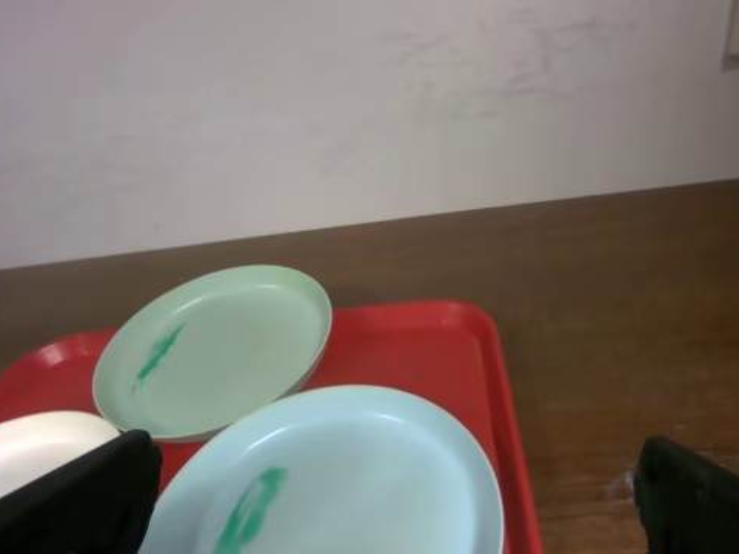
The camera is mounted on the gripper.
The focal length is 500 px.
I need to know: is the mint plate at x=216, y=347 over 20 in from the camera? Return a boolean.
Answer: false
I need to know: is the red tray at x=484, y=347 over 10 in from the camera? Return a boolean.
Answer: true
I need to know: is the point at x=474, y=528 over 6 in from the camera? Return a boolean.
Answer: true
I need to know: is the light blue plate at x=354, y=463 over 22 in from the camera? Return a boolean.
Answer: false
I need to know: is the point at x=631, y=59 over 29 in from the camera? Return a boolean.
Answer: false
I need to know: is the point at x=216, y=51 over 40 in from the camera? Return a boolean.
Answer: false
